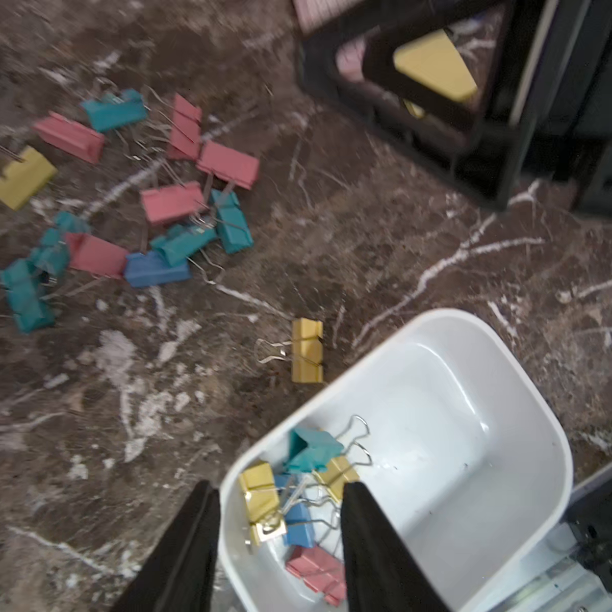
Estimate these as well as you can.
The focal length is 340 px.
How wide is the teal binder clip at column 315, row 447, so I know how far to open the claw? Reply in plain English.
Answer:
The physical width of the teal binder clip at column 315, row 447 comes out to 3.4 cm.
